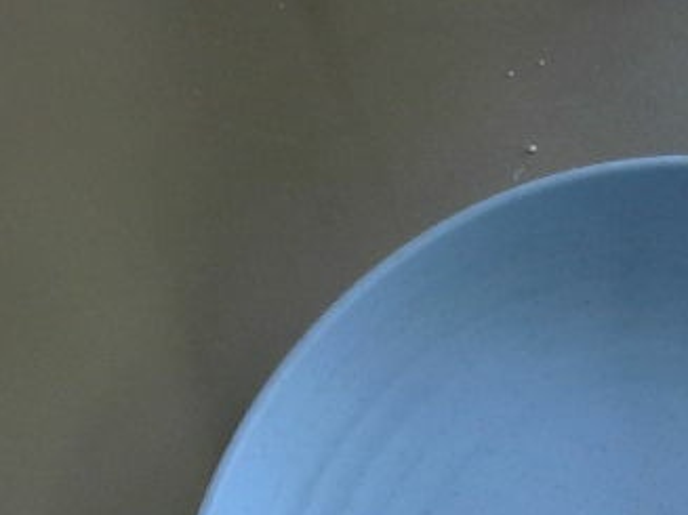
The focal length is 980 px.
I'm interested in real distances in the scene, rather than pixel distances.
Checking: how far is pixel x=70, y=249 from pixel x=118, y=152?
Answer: It comes to 2.5 centimeters.
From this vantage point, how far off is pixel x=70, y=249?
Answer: Roughly 22.1 centimeters.
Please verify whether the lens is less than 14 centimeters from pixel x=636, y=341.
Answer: No
